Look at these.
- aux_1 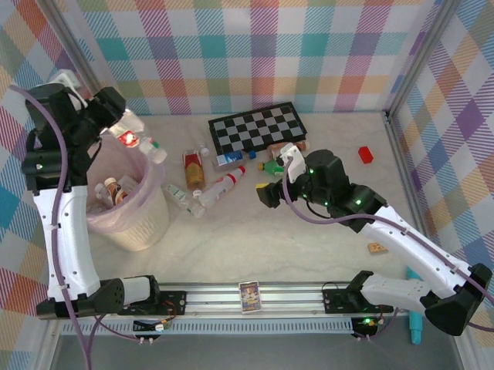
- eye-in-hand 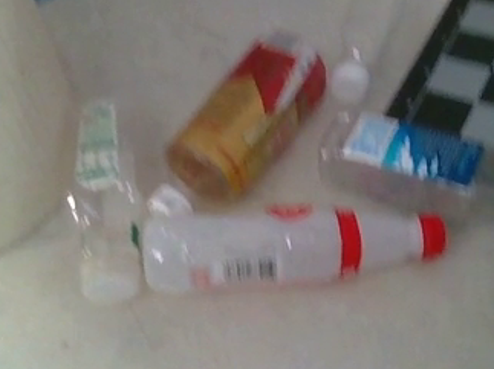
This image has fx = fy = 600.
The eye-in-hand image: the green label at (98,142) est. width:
2.9 cm
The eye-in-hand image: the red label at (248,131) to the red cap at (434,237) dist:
15.3 cm
